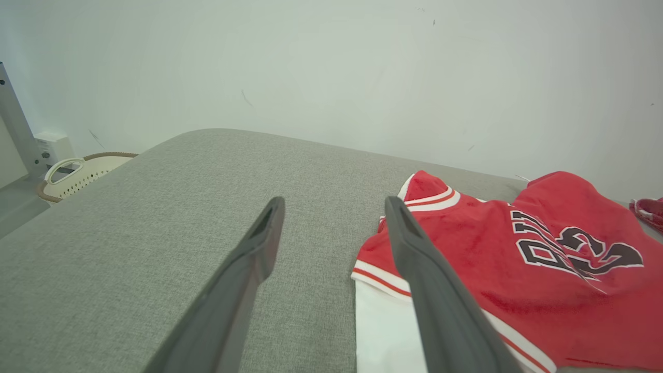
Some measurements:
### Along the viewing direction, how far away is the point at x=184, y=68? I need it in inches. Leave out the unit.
22.9

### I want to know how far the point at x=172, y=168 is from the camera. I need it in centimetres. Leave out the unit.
32.0

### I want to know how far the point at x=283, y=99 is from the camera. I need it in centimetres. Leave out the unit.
59.5

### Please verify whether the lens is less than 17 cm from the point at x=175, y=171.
no

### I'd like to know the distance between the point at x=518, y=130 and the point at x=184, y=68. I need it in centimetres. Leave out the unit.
79.4

